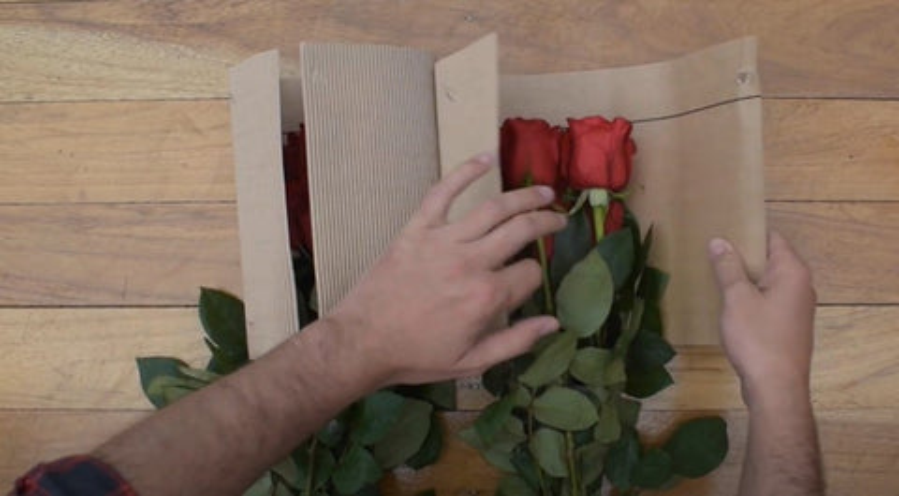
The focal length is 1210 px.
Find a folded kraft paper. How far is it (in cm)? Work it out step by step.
Location: (463, 118)
Endpoints: (238, 163), (759, 152)
Size in pixels = √((759 − 238)² + (163 − 152)²) = 521 px
True size ≈ 42.0 cm
Depth = focal length × true size ÷ size in pixels = 1210 × 42.0 ÷ 521 = 97.5 cm
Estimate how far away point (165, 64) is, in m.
1.187
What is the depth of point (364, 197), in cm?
95.5
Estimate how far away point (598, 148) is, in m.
0.984
